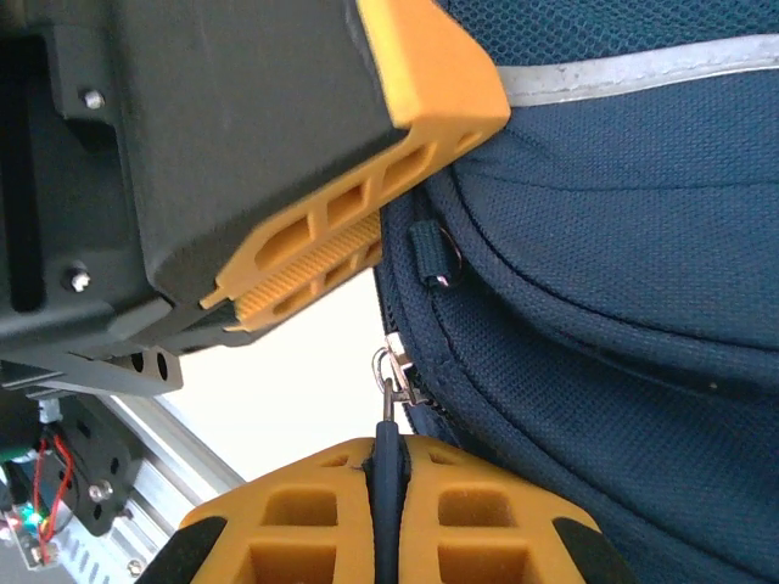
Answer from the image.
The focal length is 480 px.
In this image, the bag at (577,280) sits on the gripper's right.
